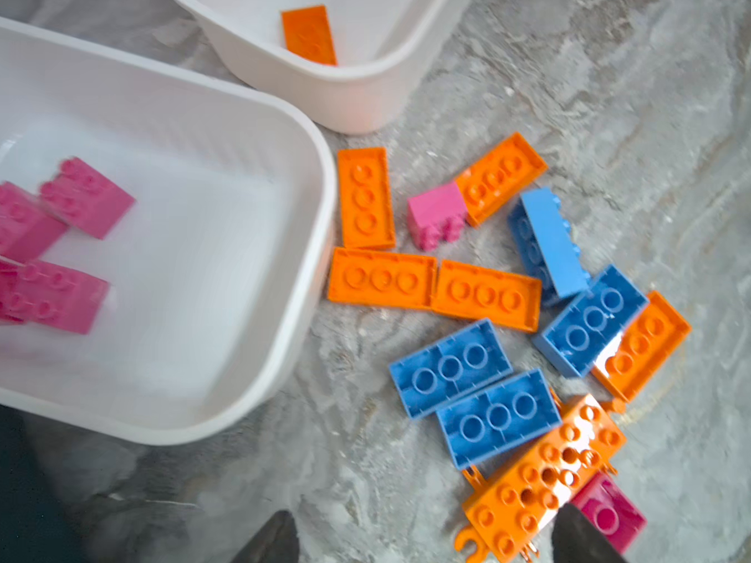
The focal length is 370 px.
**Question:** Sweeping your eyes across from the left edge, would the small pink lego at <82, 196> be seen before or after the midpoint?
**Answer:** Before

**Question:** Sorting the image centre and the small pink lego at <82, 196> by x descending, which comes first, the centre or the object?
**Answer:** The centre

